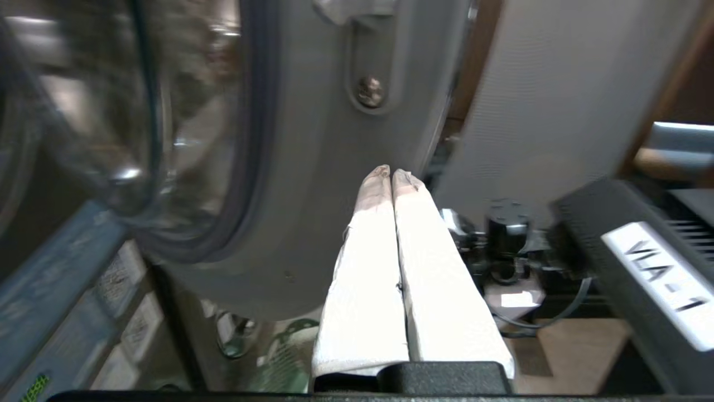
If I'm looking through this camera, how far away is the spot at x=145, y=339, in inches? 27.8 inches
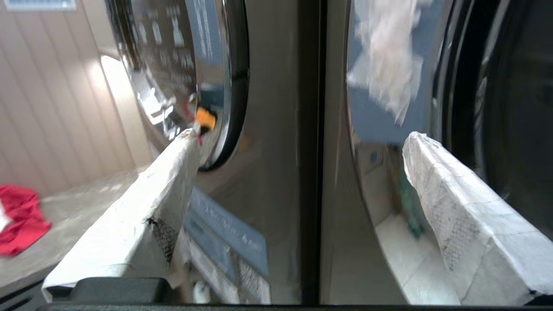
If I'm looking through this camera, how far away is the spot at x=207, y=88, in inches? 15.7 inches
